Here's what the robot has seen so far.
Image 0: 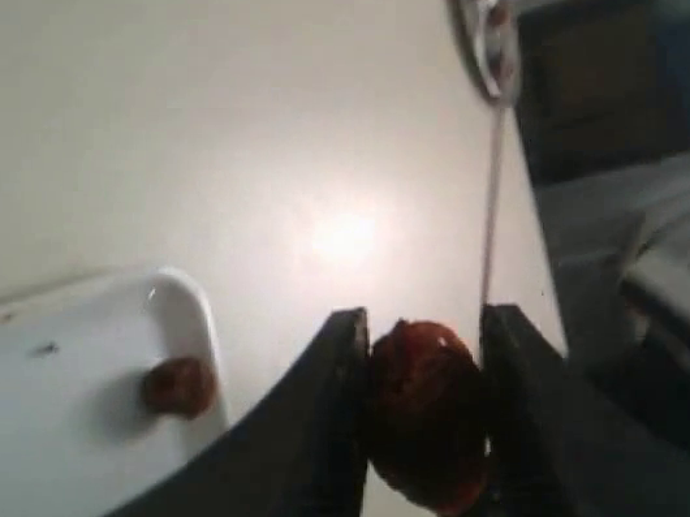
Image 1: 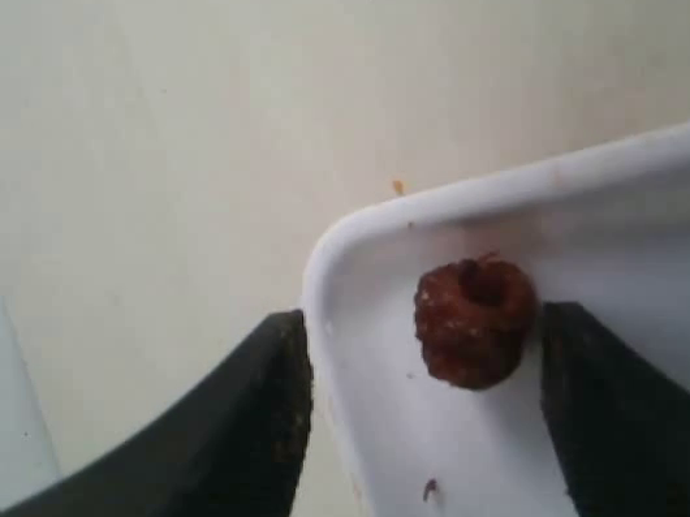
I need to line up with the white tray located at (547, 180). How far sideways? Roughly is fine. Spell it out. Right two centimetres
